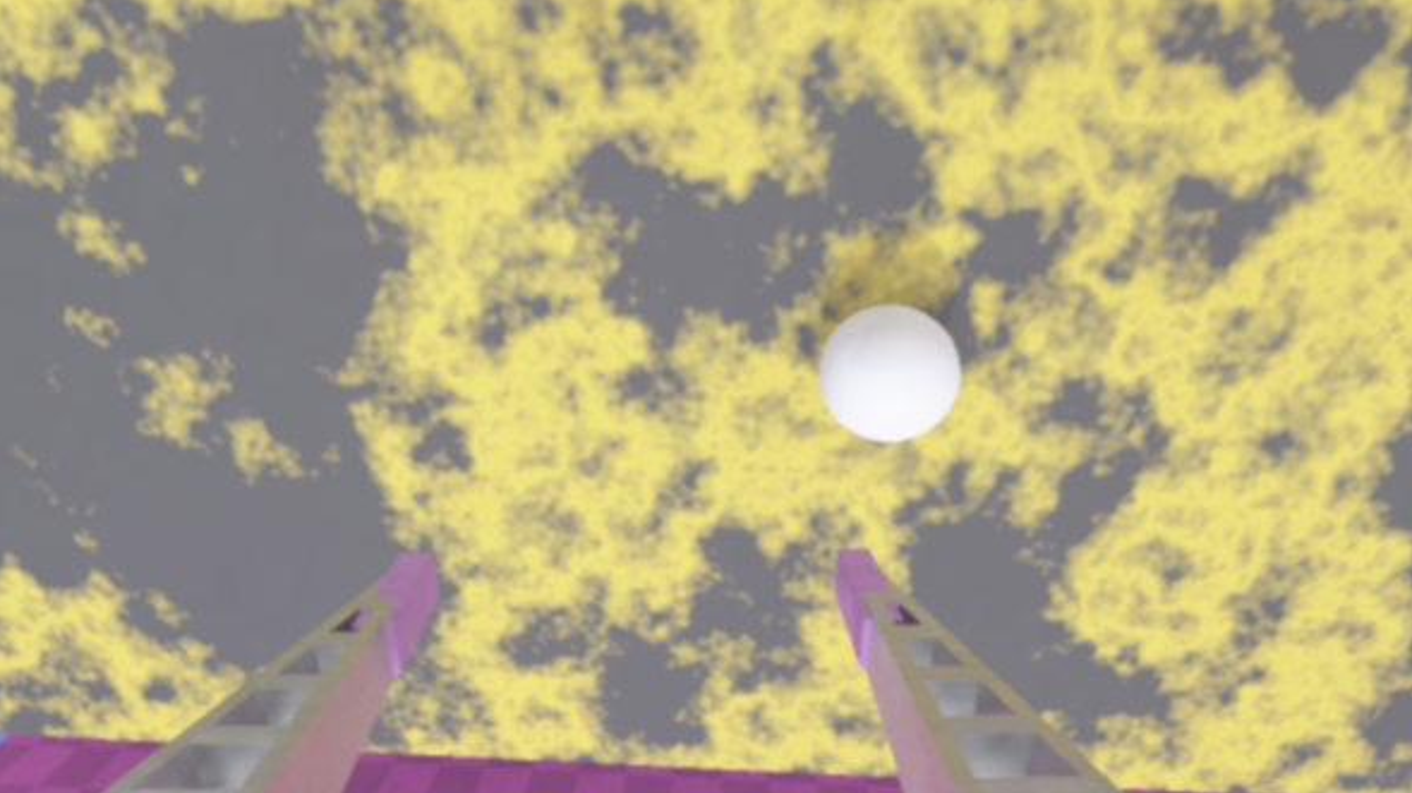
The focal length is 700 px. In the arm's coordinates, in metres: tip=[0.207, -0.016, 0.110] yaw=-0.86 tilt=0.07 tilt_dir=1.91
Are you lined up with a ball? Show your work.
Ball: pixel (890, 372)
Spot straight below the gripper: (679, 361)
Gap right in the picture ≈ 0.083 m
Gap up in the picture ≈ 0.013 m
Picture right, in the arm's axes = (cos(yaw), sin(yaw)) = (cos(-0.86), sin(-0.86)) = (0.652, -0.758)
Picture up, in the arm's axes = (-sin(yaw), cos(yaw)) = (0.758, 0.652)
Move = gap right · picture right + gap up · picture up = 0.083 · (0.652, -0.758) + 0.013 · (0.758, 0.652) = (0.064, -0.054) m
New position = tip + move = (0.207, -0.016) + (0.064, -0.054) = (0.271, -0.070) m
Length of the move = √(0.064² + (-0.054)²) = 0.084 m
Lined up (within 0.02 m)? 0.084 ≥ 0.02, so no
